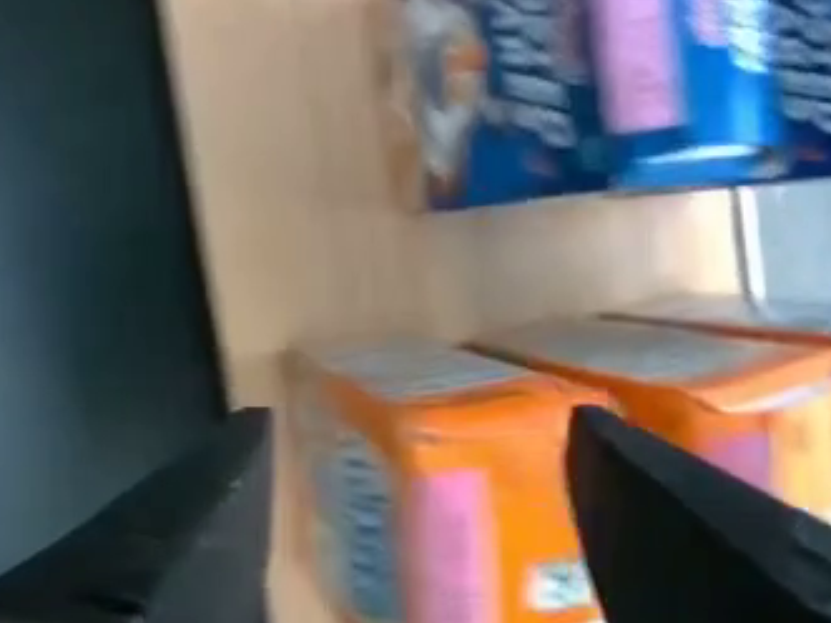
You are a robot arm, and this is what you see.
Is the blue box @ x=581, y=81 leftward or rightward of the gripper?
Answer:
right
Relative to the gripper, how far over to the left or right is the orange box @ x=448, y=558?
Answer:
right 0.5 cm
how far forward along the tool axis is the blue box @ x=581, y=81 relative to the finger tips
Answer:
7.1 cm
How far must I push the gripper forward so the fingertips line up with the orange box @ x=448, y=558?
Answer:
2.8 cm
